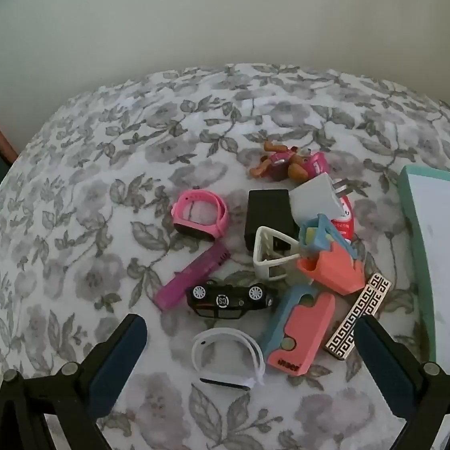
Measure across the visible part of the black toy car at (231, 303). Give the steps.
Physical size ≈ 2.7 cm
Edge pixels: (231, 319), (232, 285)
Apparent size = √((232 - 231)² + (319 - 285)²) = 34 px
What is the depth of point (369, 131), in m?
0.278
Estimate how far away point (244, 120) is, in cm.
30.6
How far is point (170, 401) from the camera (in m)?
0.172
